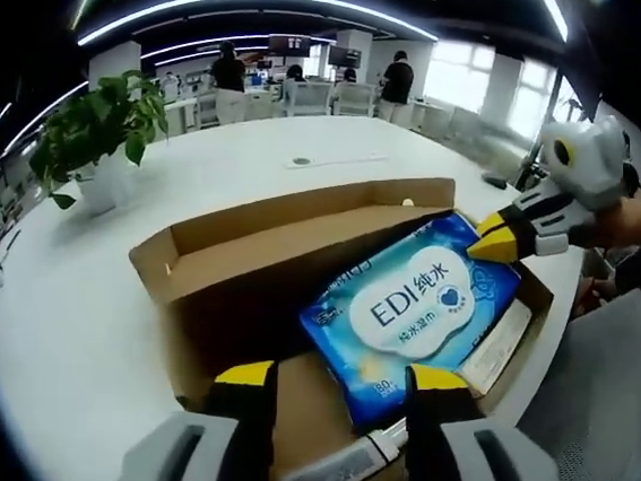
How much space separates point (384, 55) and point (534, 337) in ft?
19.94

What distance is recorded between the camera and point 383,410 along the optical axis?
125 mm

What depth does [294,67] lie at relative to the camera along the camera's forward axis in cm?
217.5

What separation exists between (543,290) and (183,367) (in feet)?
0.98

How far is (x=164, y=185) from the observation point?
443mm

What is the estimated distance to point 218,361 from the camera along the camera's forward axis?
0.16 m

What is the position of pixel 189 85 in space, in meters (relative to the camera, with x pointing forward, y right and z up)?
(3.707, -2.868, 3.333)

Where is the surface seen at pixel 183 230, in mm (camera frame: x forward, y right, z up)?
(251, -164, 14)

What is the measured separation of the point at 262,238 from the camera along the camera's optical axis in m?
0.25

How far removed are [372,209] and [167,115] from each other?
302.2 cm

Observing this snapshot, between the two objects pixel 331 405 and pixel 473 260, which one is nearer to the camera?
pixel 331 405

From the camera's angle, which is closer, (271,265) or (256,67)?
(271,265)

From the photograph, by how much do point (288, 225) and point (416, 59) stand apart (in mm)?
5851

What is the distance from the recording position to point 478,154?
2.20 metres

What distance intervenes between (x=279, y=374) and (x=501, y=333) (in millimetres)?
188

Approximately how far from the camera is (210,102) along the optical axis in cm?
224.9

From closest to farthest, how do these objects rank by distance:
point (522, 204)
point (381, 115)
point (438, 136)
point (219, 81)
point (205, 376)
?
point (205, 376) → point (522, 204) → point (219, 81) → point (381, 115) → point (438, 136)

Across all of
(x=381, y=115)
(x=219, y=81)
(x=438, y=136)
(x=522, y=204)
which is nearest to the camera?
(x=522, y=204)

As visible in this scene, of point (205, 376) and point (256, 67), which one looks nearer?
point (205, 376)

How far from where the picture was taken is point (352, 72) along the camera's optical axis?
2.72 m

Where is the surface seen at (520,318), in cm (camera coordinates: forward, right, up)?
(15.0, 18.0, -6.9)

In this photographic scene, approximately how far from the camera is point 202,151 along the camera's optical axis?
605 millimetres

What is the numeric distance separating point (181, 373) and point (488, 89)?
5130 mm
